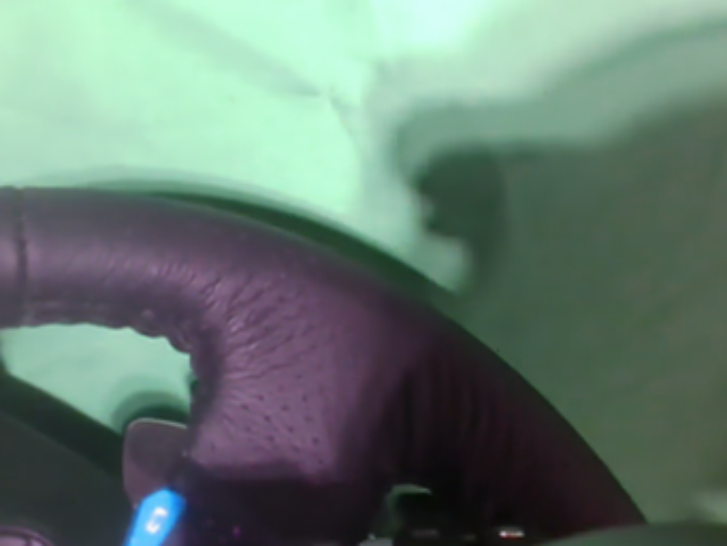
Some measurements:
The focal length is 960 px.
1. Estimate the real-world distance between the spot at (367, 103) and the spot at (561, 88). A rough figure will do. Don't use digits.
Five centimetres
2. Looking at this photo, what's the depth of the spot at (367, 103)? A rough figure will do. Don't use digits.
Twenty-eight centimetres
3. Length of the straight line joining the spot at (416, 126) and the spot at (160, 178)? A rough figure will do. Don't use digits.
Eight centimetres
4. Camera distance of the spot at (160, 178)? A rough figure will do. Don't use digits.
Twenty-nine centimetres
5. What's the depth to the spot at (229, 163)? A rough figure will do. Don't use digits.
Twenty-nine centimetres
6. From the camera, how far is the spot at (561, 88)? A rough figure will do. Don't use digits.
Twenty-eight centimetres
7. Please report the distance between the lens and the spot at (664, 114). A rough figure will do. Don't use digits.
Twenty-eight centimetres
